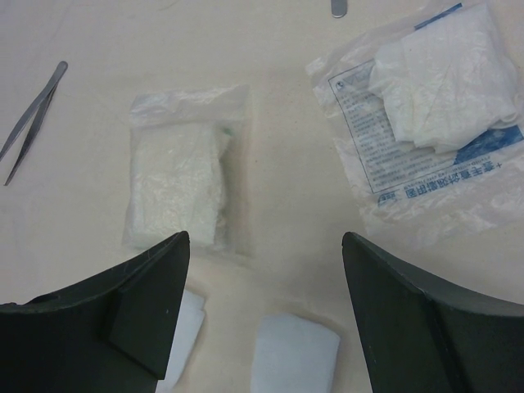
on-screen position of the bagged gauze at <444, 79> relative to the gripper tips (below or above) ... above
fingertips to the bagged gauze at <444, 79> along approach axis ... 0.078 metres
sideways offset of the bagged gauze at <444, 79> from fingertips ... right 0.096 metres
